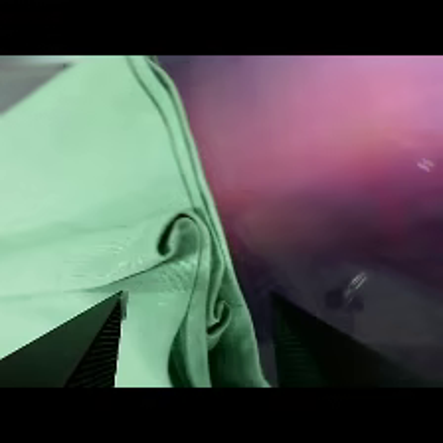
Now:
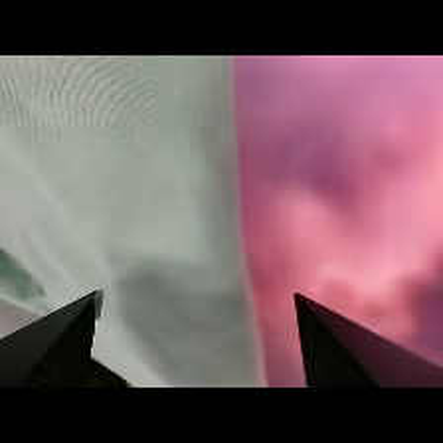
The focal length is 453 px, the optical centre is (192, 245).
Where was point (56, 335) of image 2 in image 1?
on the gripper
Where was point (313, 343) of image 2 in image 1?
on the gripper
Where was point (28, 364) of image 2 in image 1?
on the gripper
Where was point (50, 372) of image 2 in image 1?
on the gripper
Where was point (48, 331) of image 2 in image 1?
on the gripper
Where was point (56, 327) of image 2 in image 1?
on the gripper
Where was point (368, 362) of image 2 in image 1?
on the gripper
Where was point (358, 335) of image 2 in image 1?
on the gripper
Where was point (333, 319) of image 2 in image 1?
on the gripper
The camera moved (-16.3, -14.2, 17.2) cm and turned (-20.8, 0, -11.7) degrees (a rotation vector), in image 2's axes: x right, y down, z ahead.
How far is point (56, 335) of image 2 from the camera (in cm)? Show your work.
In image 1: it moves with the camera, so can't triangulate
Depth by eye ≈ 12.7 cm
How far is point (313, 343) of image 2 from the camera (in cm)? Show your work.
In image 1: it moves with the camera, so can't triangulate
Depth by eye ≈ 14.7 cm
